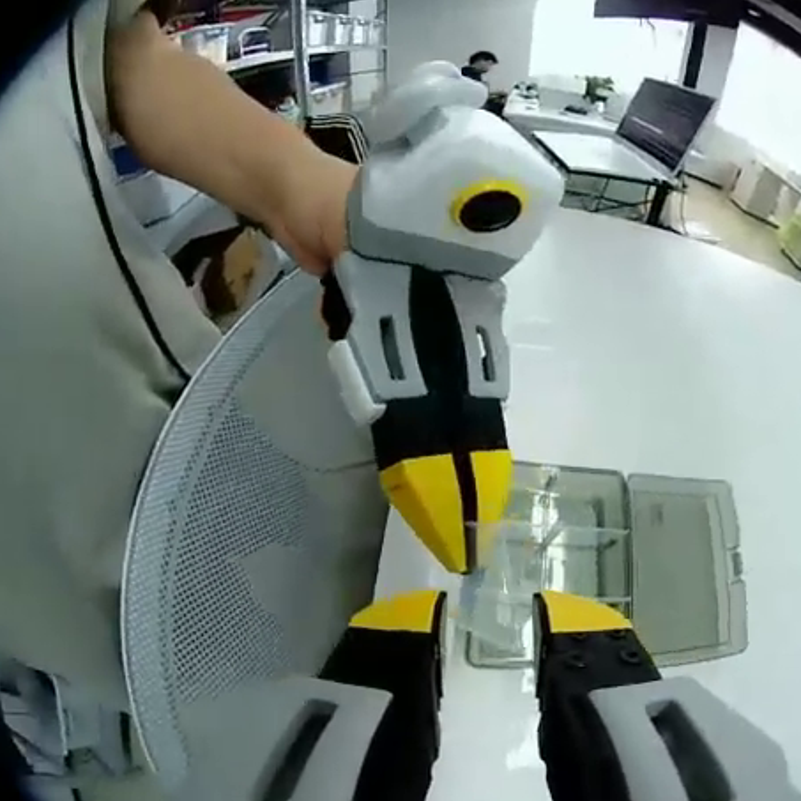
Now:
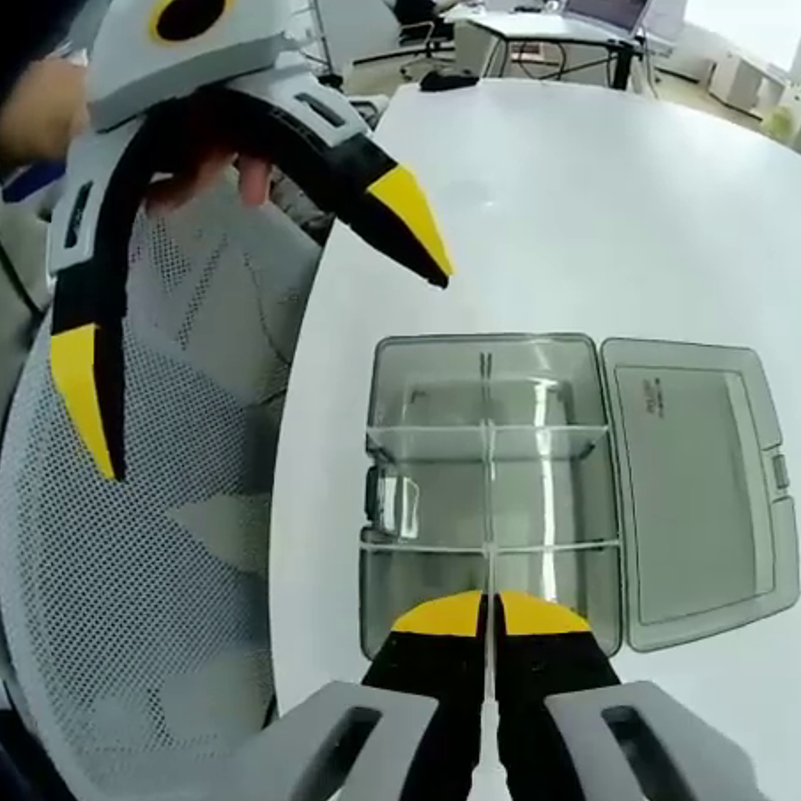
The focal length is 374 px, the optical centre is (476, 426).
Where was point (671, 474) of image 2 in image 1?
[663, 563]
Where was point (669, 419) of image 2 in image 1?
[666, 529]
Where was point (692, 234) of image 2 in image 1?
[697, 383]
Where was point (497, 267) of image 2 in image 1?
[556, 407]
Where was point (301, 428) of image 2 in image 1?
hidden
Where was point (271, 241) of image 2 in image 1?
hidden
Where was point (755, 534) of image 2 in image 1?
[718, 604]
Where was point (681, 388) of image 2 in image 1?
[676, 508]
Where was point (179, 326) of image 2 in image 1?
[316, 410]
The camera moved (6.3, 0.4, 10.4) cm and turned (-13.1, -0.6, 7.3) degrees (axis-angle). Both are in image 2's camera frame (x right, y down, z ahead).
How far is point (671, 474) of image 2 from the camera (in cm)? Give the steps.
In image 1: (663, 563)
Lens distortion: too large to triangulate
Depth by eye ≈ 18.3 cm
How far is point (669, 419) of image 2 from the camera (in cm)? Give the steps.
In image 1: (666, 529)
Lens distortion: too large to triangulate
Depth by eye ≈ 19.2 cm
